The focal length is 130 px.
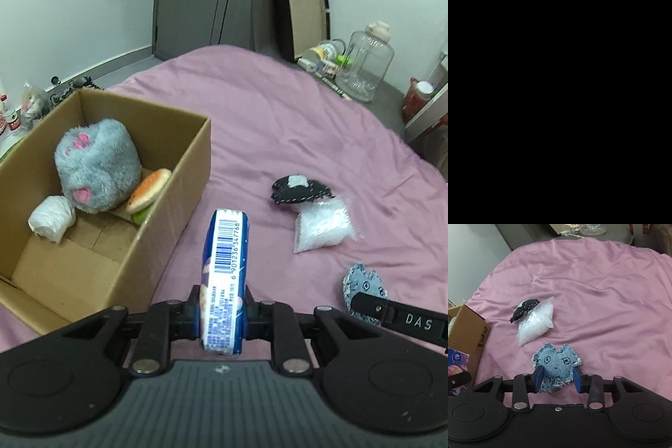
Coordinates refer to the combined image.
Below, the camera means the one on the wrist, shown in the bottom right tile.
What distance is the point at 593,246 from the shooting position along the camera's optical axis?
0.962 feet

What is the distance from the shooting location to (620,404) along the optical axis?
0.176 feet

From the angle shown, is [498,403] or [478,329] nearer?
[498,403]

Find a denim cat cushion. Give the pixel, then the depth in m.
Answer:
(556,362), 0.142 m

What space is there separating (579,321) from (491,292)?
319mm

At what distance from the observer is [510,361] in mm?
214

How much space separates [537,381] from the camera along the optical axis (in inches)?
3.92

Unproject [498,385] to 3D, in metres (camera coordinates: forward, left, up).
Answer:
(0.077, 0.042, -0.034)

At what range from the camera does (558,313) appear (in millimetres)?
230

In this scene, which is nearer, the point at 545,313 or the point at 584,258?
the point at 545,313

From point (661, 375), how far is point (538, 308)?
0.218 m

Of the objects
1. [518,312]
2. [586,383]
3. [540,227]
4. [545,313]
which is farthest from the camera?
[540,227]

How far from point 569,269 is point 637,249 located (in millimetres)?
198

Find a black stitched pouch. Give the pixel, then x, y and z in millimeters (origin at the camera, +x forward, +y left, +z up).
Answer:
(525, 306), at (227, 63, 54)

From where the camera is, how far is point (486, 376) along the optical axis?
21.9 centimetres

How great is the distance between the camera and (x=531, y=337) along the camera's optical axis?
0.696 ft

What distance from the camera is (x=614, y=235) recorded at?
1.242 ft

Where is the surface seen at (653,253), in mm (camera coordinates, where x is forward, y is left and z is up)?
(212, -241, 214)

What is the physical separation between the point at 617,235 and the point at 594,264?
0.314m
